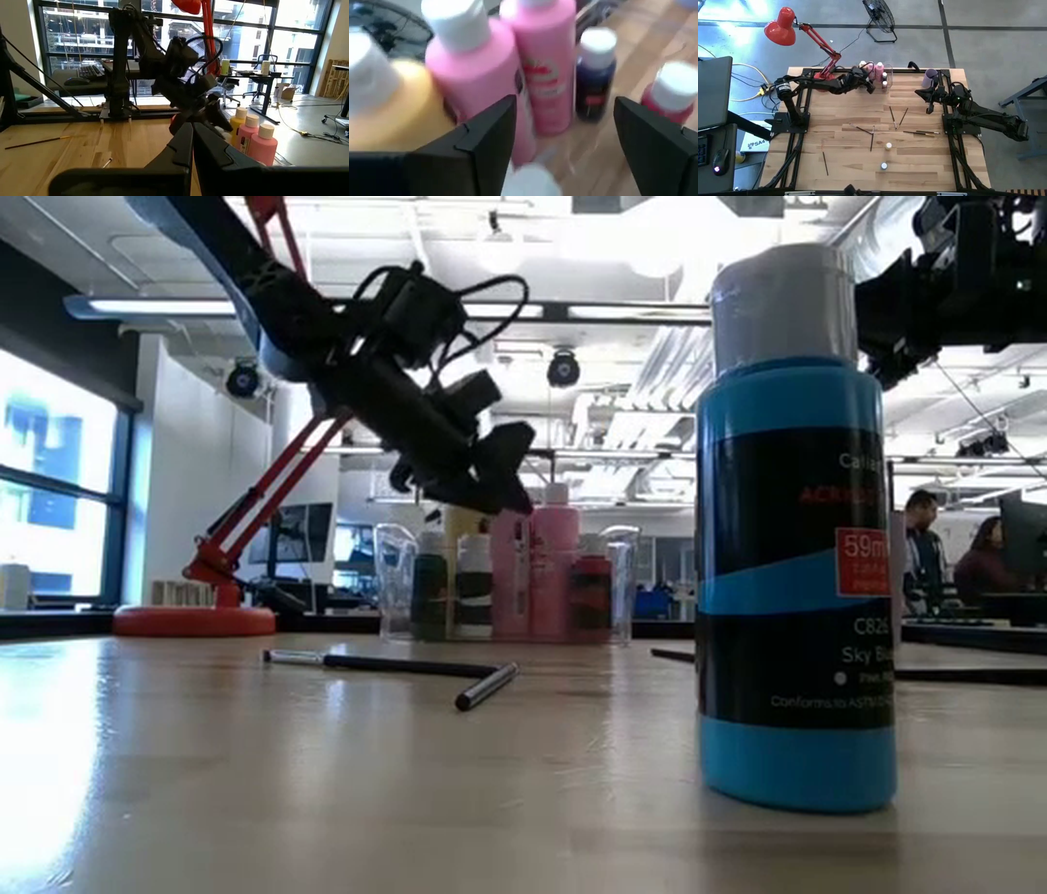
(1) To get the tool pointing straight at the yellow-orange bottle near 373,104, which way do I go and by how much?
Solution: Left by 8.0 centimeters, up by 1.1 centimeters
